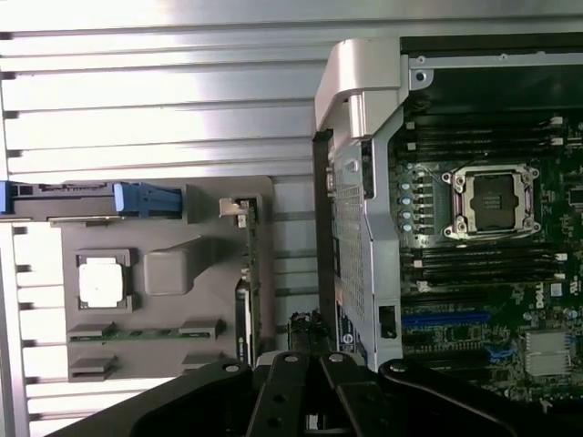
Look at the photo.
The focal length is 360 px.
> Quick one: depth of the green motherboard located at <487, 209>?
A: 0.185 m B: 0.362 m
B
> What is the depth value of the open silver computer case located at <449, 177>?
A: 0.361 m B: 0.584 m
A
